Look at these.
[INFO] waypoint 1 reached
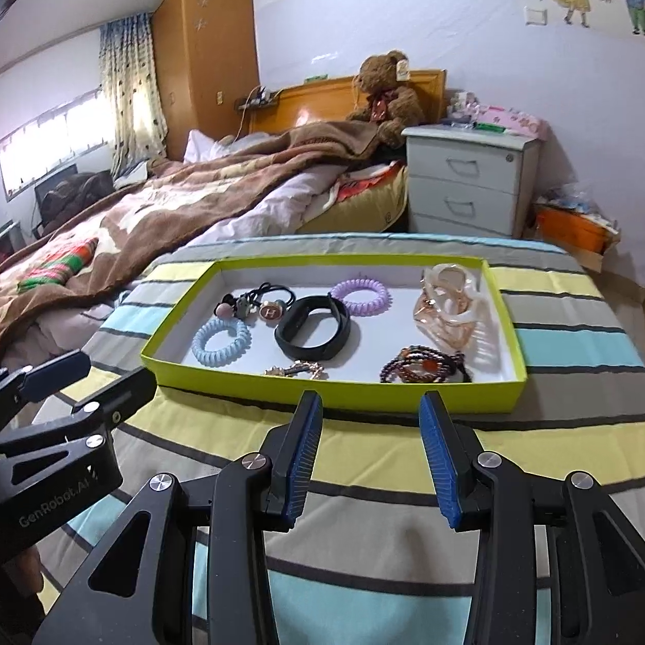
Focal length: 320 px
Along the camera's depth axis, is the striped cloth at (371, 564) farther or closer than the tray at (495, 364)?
closer
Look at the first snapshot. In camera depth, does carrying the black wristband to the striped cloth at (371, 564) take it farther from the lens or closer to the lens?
closer
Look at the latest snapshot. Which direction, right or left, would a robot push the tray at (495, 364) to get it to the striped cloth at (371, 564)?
left
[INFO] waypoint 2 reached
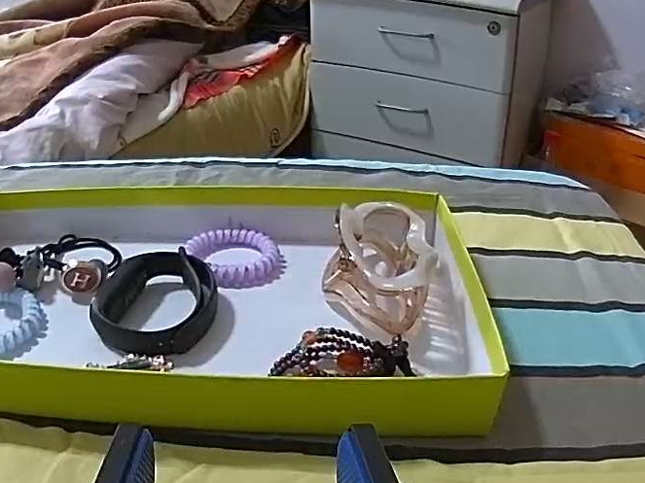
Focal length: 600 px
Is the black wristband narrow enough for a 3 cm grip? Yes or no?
no
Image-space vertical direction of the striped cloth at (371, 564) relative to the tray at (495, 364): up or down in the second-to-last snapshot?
down
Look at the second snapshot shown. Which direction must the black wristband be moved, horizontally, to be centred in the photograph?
right
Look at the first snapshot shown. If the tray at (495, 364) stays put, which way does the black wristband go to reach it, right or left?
right
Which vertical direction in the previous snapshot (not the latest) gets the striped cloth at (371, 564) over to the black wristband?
up
